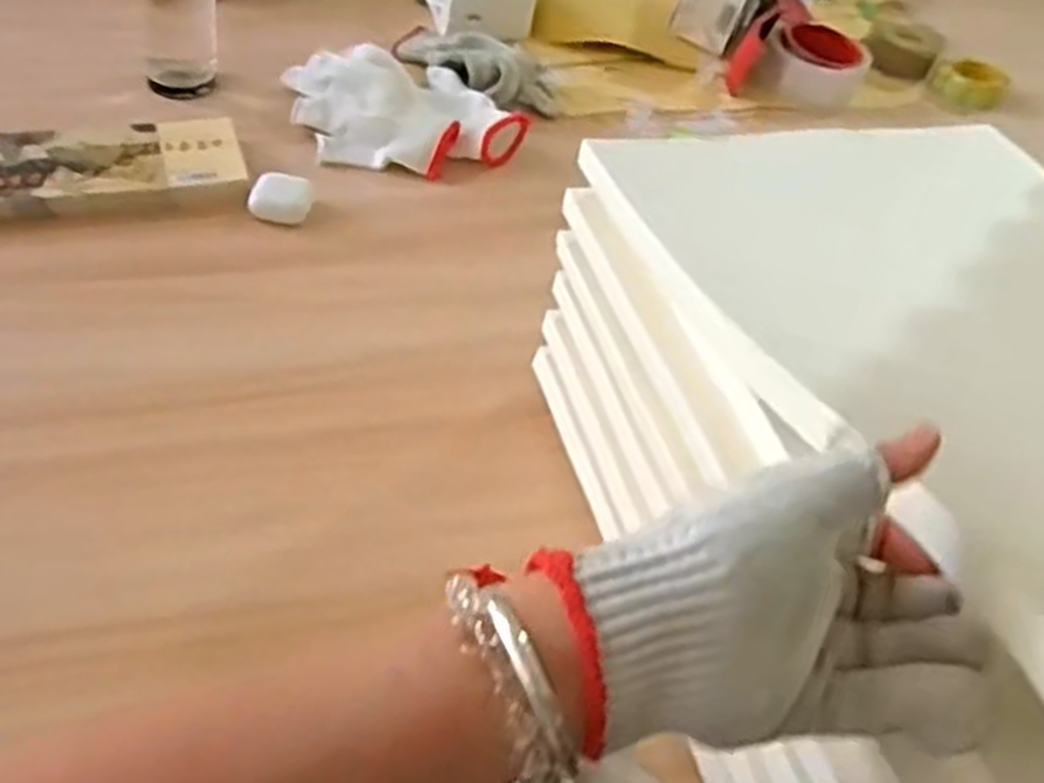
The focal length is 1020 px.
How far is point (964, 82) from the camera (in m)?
1.031
